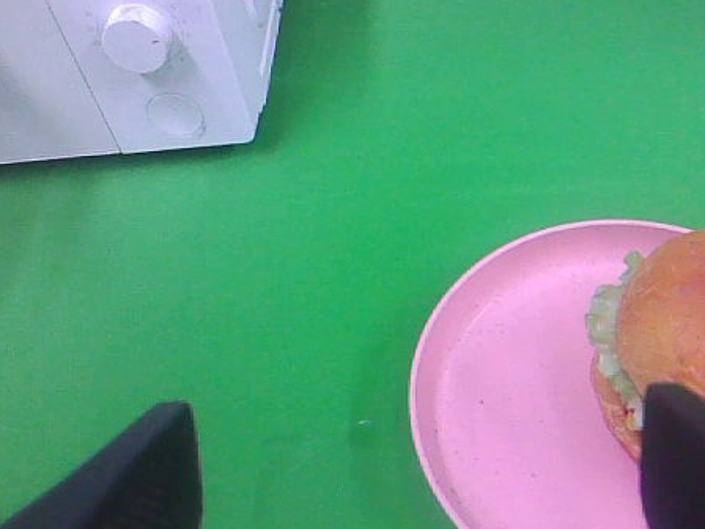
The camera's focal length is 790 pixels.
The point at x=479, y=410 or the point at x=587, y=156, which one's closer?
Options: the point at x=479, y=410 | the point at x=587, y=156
the point at x=479, y=410
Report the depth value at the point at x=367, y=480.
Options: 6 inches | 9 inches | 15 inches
15 inches
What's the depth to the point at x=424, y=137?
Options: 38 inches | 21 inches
21 inches
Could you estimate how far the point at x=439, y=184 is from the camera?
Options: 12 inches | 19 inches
19 inches
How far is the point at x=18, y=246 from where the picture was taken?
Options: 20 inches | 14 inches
20 inches
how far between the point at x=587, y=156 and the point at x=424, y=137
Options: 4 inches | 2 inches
4 inches
